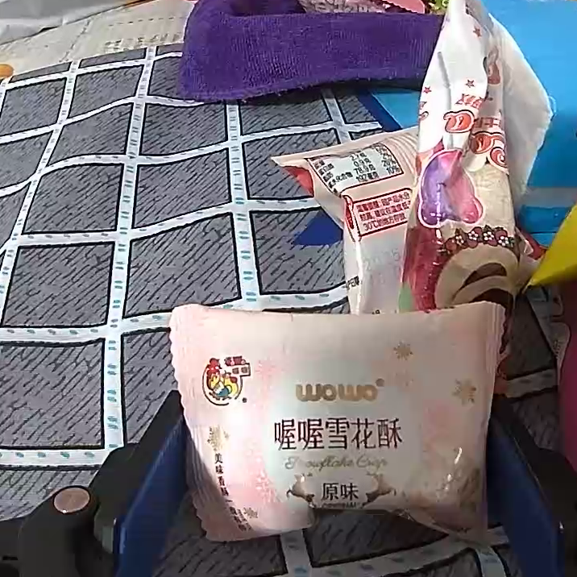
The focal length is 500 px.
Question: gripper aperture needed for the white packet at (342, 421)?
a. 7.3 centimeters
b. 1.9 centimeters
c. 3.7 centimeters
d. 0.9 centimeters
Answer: c

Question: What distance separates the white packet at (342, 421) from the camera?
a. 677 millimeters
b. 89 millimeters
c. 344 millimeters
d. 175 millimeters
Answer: b

